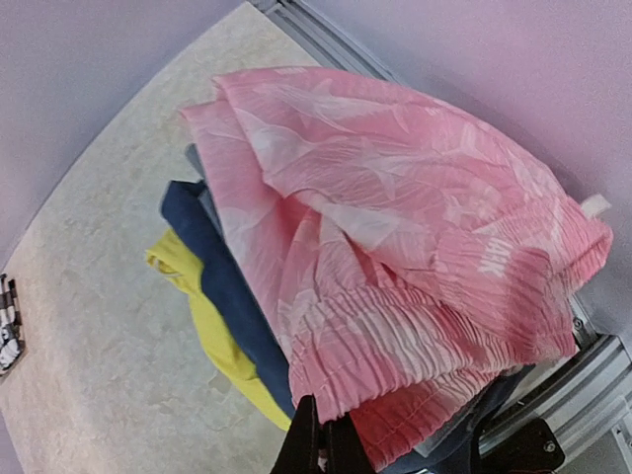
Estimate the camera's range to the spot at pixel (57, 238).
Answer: roughly 52.2 cm
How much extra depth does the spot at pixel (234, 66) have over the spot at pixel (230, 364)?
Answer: roughly 18.6 cm
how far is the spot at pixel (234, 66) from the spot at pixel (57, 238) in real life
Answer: roughly 46.6 cm
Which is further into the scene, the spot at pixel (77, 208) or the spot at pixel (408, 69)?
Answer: the spot at pixel (77, 208)
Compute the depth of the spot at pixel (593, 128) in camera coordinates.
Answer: roughly 15.7 cm
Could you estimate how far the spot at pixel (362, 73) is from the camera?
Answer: roughly 39.2 cm
